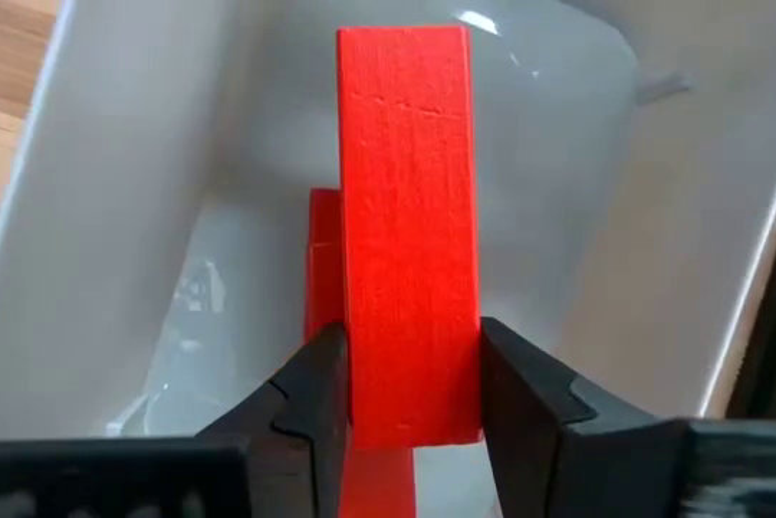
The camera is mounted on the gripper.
Query: What is the real-world size of the red bar at its longest?
Result: About 82 millimetres
Query: To grasp the red bar, what opening width is needed?
Result: About 26 millimetres
